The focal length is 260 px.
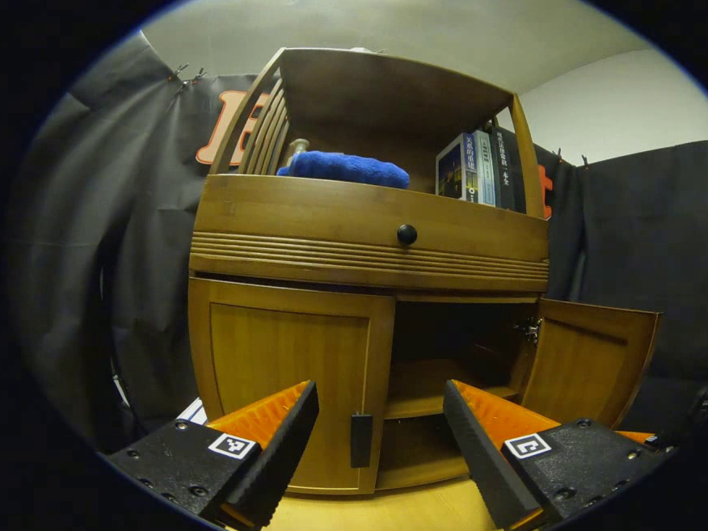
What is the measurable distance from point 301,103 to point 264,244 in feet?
1.830

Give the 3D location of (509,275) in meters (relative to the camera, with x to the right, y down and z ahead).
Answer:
(0.223, 0.016, 0.324)

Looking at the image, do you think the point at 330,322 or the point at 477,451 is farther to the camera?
the point at 330,322

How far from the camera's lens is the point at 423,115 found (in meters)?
0.567

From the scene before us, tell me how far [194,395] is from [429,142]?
113.4 cm

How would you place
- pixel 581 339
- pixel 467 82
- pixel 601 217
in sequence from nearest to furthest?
pixel 581 339 < pixel 467 82 < pixel 601 217

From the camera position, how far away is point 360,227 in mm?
305

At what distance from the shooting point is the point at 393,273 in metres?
0.305

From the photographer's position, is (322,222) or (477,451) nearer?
(477,451)

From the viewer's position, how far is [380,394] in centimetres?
31.2

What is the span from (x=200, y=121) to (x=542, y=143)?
4.968 feet

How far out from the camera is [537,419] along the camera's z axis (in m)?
0.075

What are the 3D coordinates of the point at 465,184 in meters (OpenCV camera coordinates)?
(0.217, -0.182, 0.452)

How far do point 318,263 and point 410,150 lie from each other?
0.581 meters

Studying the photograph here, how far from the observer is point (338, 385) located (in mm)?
305

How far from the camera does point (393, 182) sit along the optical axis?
1.120ft

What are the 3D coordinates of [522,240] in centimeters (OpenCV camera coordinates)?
(25.3, -4.3, 33.0)

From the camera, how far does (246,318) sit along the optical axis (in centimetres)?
28.9

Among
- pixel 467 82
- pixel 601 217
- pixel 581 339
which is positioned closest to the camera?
pixel 581 339

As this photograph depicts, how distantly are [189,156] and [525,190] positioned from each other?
2.847 feet

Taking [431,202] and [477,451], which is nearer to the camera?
[477,451]

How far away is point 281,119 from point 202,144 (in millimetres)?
268

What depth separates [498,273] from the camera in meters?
0.321
